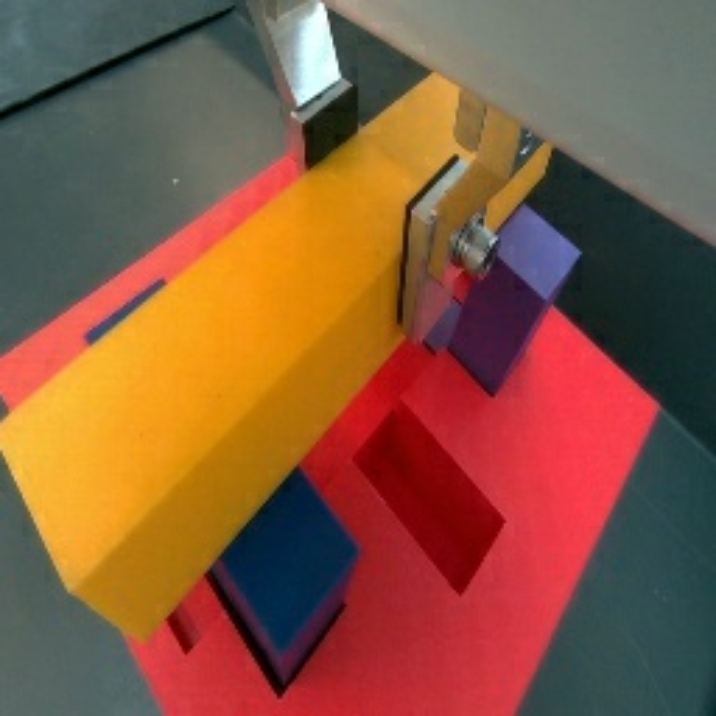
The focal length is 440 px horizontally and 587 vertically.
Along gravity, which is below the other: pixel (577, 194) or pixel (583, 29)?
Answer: pixel (577, 194)
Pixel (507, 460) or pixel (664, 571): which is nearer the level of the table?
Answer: pixel (664, 571)
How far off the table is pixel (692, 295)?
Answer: around 5.6 cm
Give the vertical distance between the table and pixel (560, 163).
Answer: around 6.6 cm
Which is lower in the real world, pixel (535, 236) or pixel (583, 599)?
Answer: pixel (583, 599)
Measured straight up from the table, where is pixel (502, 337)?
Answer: around 8.2 cm
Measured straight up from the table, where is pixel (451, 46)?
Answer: around 19.9 cm
